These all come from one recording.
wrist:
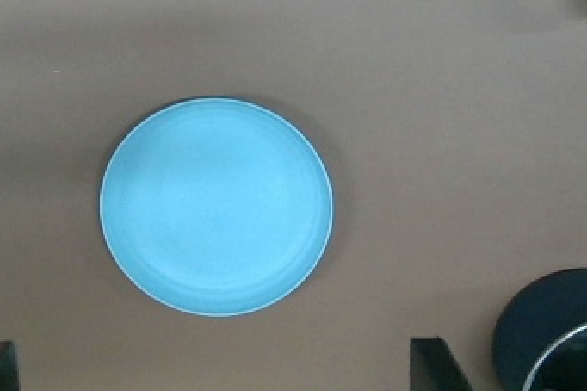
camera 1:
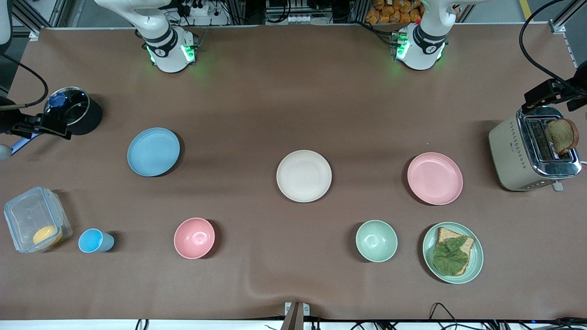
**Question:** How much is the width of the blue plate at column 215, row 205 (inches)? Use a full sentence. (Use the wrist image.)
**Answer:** Width-wise, the blue plate at column 215, row 205 comes in at 8.0 in.

